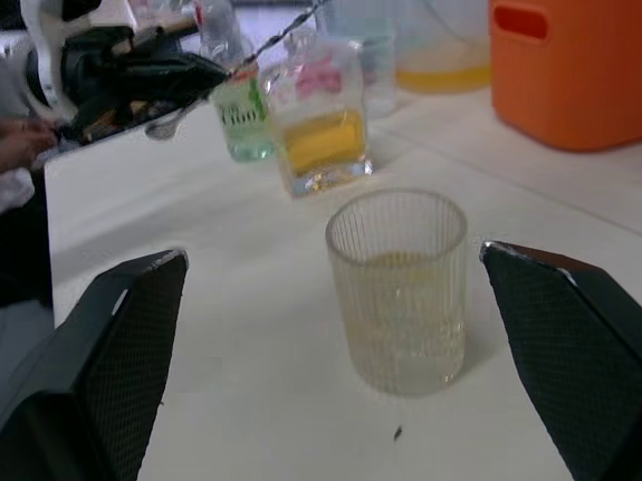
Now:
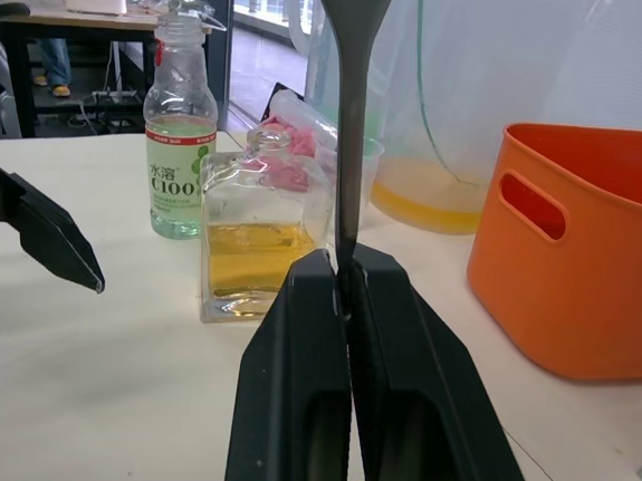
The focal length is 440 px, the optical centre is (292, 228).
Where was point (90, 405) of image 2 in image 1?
[240, 258]
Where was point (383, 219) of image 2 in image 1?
[413, 98]
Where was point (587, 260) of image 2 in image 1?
[573, 43]
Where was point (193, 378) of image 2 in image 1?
[301, 229]
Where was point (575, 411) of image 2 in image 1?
[602, 168]
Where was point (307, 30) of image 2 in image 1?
out of view
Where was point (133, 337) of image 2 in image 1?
[250, 220]
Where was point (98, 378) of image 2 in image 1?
[238, 245]
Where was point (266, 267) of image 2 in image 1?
[327, 144]
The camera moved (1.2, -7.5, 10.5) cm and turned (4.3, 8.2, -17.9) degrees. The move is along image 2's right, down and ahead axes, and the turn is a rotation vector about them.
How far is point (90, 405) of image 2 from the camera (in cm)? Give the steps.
Match in image 1: (240, 258)
Lens distortion: small
Corrected for the turn = (240, 258) rotated by (-4.3, -8.2, 17.9) degrees = (163, 264)
Parallax in y = 264 − 405 = -141 px
Pixels from centre = 264 − 228 = 36 px
Depth = (focal length × move down − pixels from centre × move ahead) ÷ parallax = (440 × (-7.5) − 36 × 10.5) ÷ (-141) = (-3300 − 378) ÷ (-141) = -3678 ÷ (-141) = 26.1 cm
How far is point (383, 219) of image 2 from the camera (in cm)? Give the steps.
Match in image 1: (413, 98)
Lens distortion: small
Corrected for the turn = (413, 98) rotated by (-4.3, -8.2, 17.9) degrees = (374, 168)
Parallax in y = 168 − 219 = -51 px
Pixels from centre = 168 − 228 = -60 px
Depth = (focal length × move down − pixels from centre × move ahead) ÷ parallax = (440 × (-7.5) − (-60) × 10.5) ÷ (-51) = (-3300 − (-630)) ÷ (-51) = -2670 ÷ (-51) = 52.4 cm
